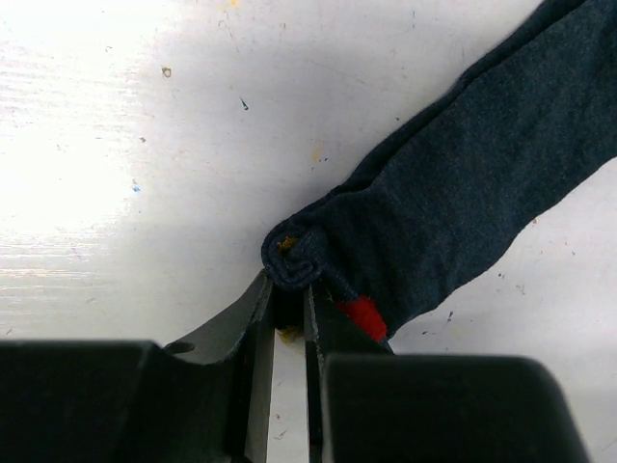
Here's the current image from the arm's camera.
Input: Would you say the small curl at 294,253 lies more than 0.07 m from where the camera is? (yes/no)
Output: Yes.
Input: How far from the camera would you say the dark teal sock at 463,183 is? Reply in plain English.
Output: The depth of the dark teal sock at 463,183 is 0.152 m.
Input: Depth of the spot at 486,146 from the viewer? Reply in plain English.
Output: From the look of it, the spot at 486,146 is 0.149 m from the camera.
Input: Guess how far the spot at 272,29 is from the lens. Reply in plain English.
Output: The spot at 272,29 sits 0.121 m from the camera.
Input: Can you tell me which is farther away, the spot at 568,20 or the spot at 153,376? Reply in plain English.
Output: Of the spot at 568,20 and the spot at 153,376, the camera is farther from the spot at 568,20.
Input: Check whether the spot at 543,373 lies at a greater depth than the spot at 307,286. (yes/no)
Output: No.
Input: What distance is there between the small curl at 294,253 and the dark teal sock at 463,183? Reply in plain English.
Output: Straight-line distance, the small curl at 294,253 to the dark teal sock at 463,183: 0.074 m.
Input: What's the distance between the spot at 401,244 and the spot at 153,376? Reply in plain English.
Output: In the real scene, the spot at 401,244 and the spot at 153,376 are separated by 0.128 m, point to point.
